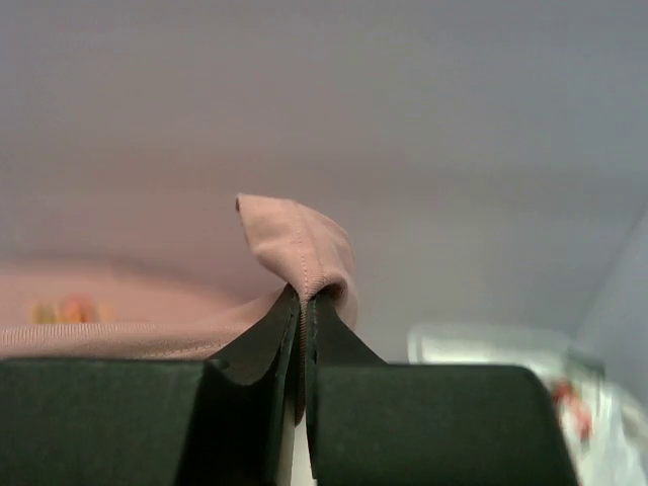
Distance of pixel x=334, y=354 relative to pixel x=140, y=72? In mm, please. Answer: Roughly 442 millimeters
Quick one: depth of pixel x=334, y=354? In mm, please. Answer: Roughly 81 millimeters
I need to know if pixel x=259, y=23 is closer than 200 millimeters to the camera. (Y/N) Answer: N
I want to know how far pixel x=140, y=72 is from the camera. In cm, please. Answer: Roughly 41.7 centimeters
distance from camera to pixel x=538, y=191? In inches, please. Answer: Roughly 19.1 inches
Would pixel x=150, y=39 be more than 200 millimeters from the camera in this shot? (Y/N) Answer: Y
